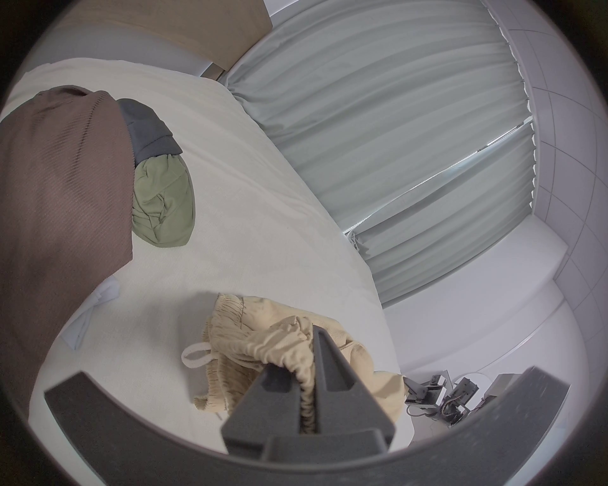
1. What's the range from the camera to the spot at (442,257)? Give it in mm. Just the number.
1472
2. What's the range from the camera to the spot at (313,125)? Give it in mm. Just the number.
909
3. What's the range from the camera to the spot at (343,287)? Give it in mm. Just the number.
642
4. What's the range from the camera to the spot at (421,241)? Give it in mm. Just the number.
1402
